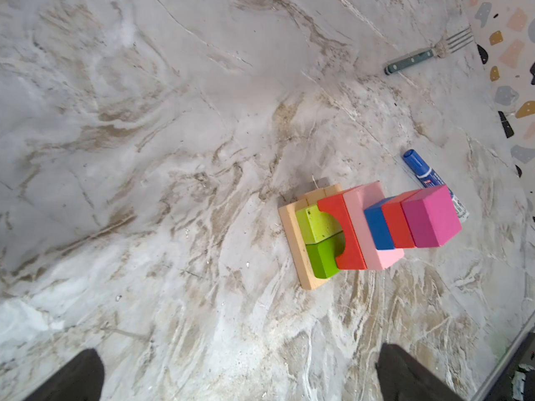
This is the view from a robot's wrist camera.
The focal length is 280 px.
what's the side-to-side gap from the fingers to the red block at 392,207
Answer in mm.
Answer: Roughly 103 millimeters to the right.
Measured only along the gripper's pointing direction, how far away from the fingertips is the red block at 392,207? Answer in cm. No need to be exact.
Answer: I'd say 11 centimeters.
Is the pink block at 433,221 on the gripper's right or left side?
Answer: The answer is right.
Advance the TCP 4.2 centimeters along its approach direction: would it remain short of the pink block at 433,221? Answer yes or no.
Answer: Yes.
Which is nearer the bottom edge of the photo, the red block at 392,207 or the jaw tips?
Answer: The jaw tips are nearer the bottom of the photo than the red block at 392,207.
